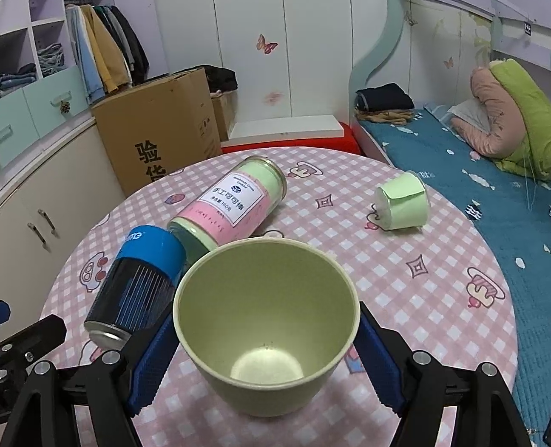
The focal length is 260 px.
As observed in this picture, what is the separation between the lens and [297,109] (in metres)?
1.57

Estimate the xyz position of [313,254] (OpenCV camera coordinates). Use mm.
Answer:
(18, 15, 121)

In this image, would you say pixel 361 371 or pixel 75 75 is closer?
pixel 361 371

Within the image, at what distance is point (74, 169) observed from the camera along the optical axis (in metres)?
0.78

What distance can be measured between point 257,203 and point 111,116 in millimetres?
976

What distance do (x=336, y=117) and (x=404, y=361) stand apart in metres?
1.74

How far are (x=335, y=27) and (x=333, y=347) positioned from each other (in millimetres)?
1678

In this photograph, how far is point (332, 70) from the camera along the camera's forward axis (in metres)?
1.40

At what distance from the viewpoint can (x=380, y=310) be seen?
0.21 meters

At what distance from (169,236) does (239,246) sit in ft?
0.42

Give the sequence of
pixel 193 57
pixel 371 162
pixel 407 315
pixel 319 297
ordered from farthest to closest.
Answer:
pixel 193 57 > pixel 371 162 > pixel 407 315 > pixel 319 297

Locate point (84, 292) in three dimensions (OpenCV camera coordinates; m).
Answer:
(-0.231, 0.081, 0.247)

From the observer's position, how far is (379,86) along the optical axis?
1419 millimetres

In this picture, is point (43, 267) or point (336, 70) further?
point (336, 70)

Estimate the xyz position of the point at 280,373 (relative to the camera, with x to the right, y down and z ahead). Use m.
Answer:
(0.003, 0.086, 0.133)

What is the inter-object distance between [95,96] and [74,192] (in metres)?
0.49

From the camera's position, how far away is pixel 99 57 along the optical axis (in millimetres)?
822

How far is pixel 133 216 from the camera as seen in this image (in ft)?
1.18

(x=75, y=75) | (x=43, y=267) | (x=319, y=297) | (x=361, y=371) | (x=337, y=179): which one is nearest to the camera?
(x=319, y=297)

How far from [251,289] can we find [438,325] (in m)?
0.17

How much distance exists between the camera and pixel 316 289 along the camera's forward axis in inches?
4.94

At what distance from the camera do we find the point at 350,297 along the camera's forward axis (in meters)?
0.10

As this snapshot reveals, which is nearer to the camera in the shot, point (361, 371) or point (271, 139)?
point (361, 371)
